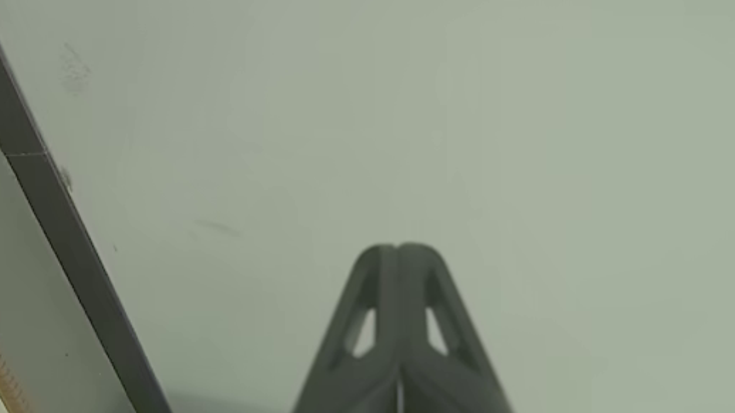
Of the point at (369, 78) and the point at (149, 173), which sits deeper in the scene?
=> The point at (149, 173)
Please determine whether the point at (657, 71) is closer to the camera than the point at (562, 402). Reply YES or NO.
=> YES
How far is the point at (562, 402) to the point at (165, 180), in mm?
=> ~459 millimetres
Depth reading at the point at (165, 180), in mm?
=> ~661 millimetres
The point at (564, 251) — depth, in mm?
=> ~637 millimetres
